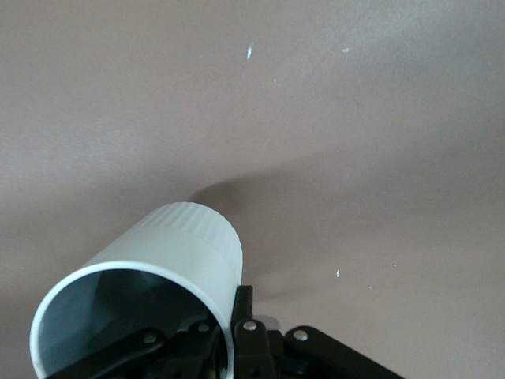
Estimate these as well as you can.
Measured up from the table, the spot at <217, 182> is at 0.000 m.
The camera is 0.228 m above the table.
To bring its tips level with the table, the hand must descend 0.084 m.
